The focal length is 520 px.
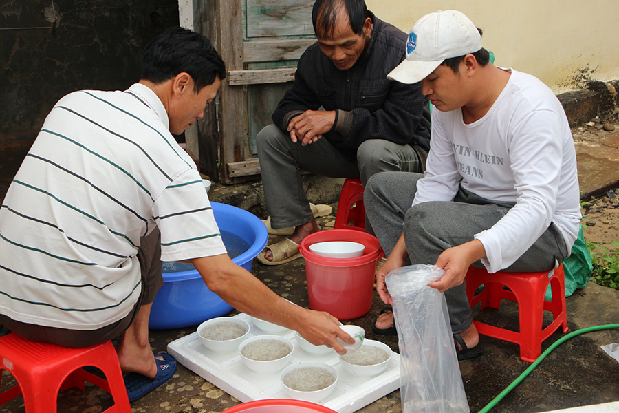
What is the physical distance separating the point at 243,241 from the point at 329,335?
1.14 meters

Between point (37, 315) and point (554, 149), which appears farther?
point (554, 149)

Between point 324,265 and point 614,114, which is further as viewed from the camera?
point 614,114

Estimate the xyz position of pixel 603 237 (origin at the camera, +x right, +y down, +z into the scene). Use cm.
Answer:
(194, 20, 343)

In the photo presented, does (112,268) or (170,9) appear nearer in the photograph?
(112,268)

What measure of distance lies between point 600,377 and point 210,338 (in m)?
1.49

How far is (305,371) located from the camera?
1859 mm

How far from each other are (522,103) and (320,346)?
1140 mm

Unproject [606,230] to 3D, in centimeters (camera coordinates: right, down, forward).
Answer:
(202, 16, 353)

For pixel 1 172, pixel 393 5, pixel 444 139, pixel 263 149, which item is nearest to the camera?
pixel 444 139

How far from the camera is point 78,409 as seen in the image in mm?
1800

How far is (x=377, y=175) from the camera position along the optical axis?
233 centimetres

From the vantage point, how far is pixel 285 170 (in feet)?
9.71

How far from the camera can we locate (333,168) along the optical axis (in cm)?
300

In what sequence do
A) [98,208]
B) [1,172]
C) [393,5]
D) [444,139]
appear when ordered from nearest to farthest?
[98,208] → [444,139] → [393,5] → [1,172]

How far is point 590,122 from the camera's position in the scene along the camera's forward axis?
582 centimetres

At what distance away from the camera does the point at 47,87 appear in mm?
5059

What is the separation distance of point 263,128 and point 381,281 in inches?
60.7

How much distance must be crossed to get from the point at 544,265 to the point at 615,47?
5.05m

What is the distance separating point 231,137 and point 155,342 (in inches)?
61.7

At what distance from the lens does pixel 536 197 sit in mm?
1722

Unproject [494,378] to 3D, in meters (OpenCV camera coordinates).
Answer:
(0.69, 0.64, 1.95)

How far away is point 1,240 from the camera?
4.82ft
